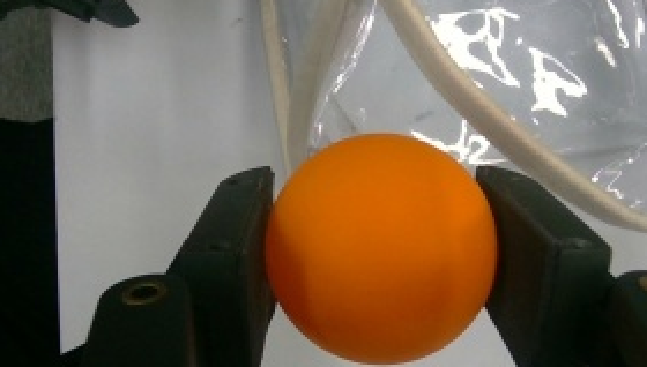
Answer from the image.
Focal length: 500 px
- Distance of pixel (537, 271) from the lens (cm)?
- 7.7 cm
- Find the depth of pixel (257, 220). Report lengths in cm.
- 9.0 cm
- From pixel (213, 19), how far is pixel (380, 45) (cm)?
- 11.4 cm
